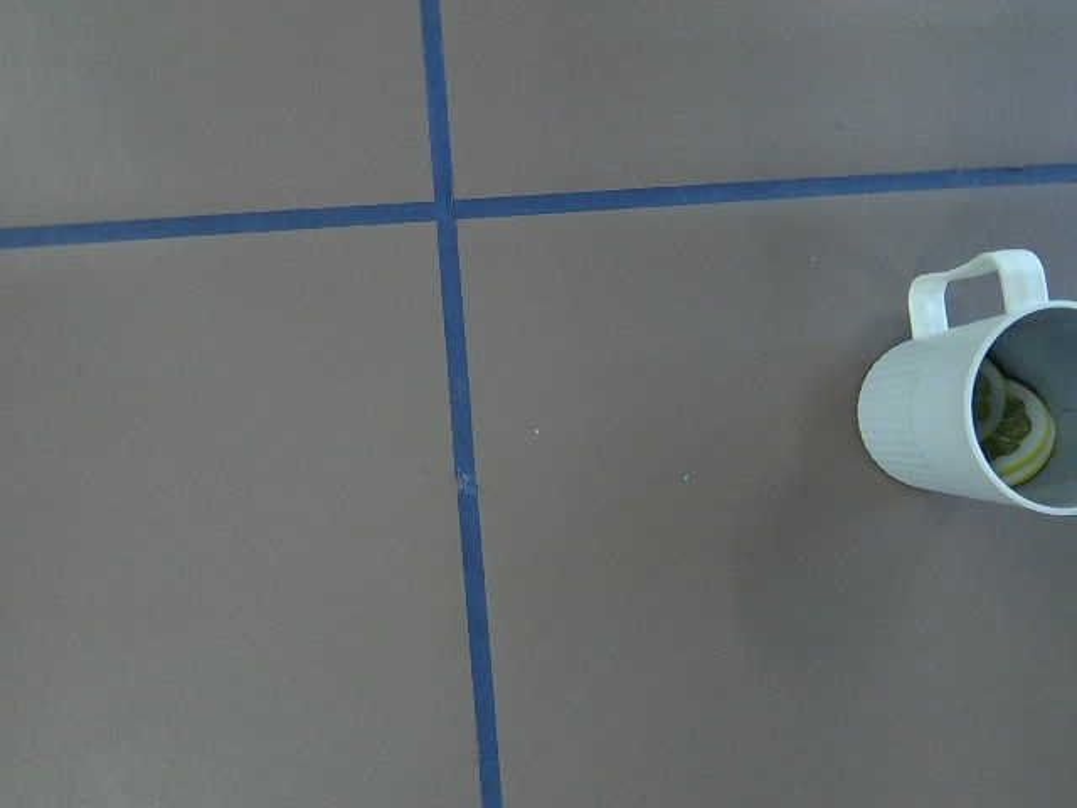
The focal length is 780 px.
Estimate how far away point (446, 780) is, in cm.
37.9
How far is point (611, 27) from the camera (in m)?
0.395
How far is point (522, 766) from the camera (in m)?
0.381
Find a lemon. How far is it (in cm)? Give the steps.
Position in the image: (988, 391)
Endpoints: (989, 362), (989, 435)
Size in the image = 435 - 362 = 73 px
Real size ≈ 3.6 cm
Distance = focal length · real size / size in the image = 780 · 3.6 / 73 = 38.5 cm
